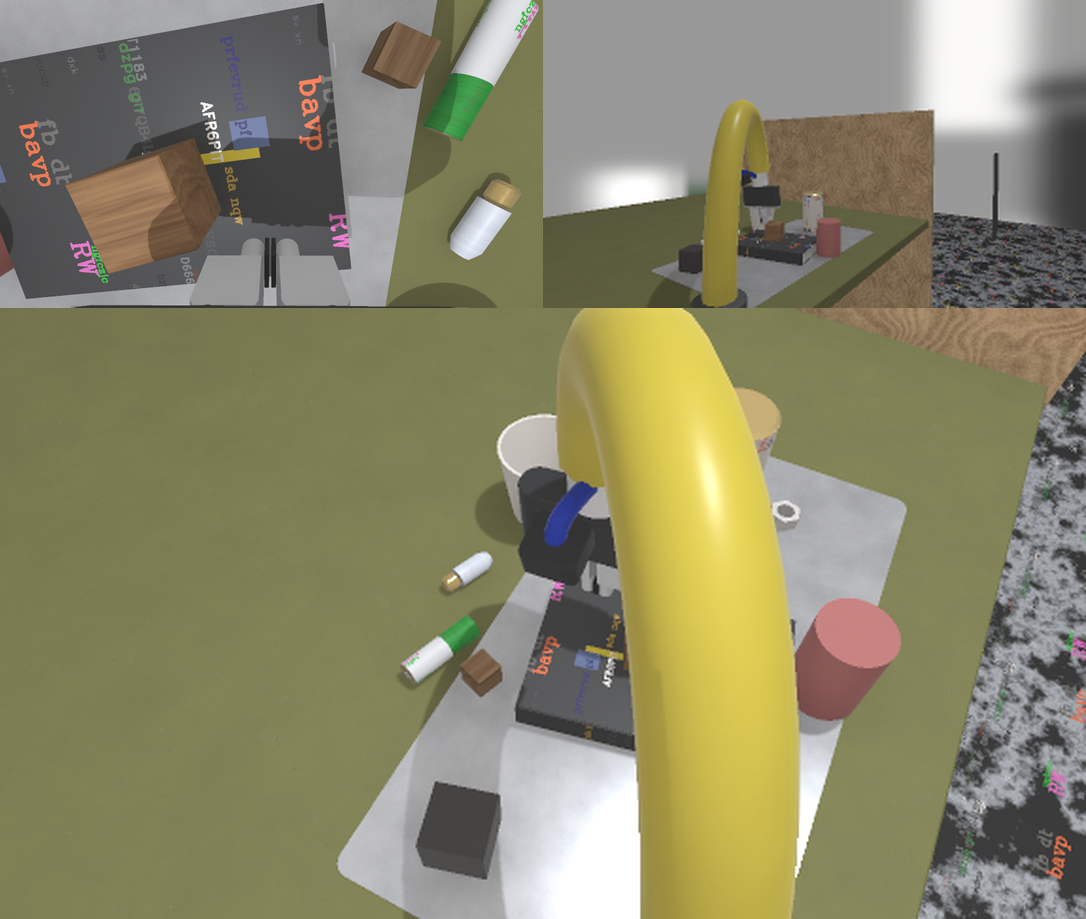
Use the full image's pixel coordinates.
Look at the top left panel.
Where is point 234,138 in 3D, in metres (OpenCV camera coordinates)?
(-0.020, -0.008, 0.147)

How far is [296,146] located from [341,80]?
0.05 meters

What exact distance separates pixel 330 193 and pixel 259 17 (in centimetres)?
9.5

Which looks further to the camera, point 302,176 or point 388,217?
point 388,217

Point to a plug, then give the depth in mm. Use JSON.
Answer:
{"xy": [483, 219], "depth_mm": 159}

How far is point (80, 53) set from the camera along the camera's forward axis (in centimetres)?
14.3

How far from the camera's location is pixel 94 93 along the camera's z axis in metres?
0.15

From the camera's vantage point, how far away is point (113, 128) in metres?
0.15

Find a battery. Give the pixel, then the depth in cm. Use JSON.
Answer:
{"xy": [480, 66], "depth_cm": 13.8}

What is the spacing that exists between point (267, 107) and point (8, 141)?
0.479 ft

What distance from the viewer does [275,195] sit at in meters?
0.15

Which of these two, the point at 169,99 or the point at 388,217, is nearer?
the point at 169,99

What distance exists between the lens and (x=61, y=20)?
166 mm

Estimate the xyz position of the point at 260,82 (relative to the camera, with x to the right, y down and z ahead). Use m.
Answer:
(-0.005, -0.036, 0.140)

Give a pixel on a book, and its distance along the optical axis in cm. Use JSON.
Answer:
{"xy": [160, 101], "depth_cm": 14.5}

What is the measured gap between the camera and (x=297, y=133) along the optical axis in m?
0.14

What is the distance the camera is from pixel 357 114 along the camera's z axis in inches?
6.53

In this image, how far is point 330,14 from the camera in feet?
0.51

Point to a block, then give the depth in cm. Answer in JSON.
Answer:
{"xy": [147, 206], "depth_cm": 11.2}

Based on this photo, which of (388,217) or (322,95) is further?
(388,217)

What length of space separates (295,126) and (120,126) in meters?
0.09
